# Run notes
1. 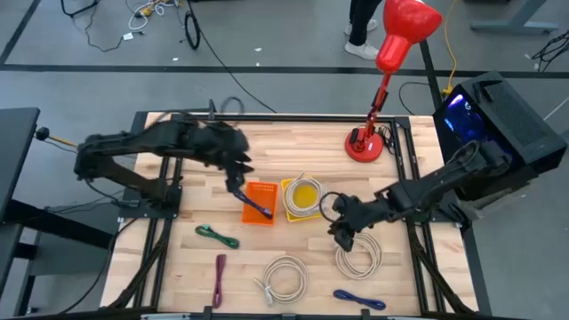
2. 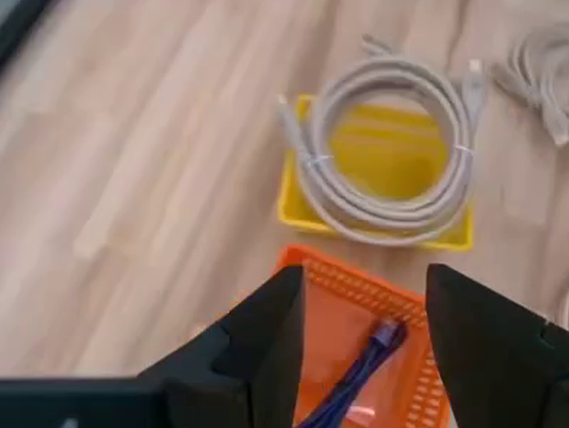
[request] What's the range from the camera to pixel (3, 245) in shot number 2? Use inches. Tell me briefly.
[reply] The camera is 15.7 inches from pixel (3, 245) in shot number 2.
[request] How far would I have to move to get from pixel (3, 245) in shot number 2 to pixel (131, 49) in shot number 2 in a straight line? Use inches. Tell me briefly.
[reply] About 8.4 inches.
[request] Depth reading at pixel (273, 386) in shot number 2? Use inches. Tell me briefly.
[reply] I'd estimate 2.8 inches.
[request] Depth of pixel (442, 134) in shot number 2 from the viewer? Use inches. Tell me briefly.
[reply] It's about 14.3 inches away.
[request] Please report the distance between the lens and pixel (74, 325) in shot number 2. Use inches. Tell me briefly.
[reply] About 15.0 inches from the camera.
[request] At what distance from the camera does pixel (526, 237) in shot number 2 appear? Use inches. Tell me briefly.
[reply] About 16.4 inches.
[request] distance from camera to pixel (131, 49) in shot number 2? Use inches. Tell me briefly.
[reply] About 18.4 inches.
